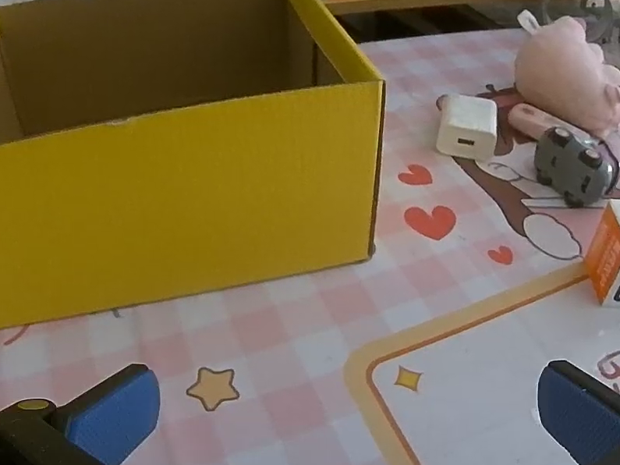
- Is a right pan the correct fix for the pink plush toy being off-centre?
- yes
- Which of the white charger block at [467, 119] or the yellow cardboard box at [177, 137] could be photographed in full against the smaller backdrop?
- the white charger block
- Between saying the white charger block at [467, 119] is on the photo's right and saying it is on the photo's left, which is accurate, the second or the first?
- the first
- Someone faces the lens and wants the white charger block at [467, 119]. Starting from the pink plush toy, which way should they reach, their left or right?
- right
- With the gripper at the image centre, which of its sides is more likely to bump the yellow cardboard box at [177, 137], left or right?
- left
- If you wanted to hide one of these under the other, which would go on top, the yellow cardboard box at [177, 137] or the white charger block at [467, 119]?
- the yellow cardboard box
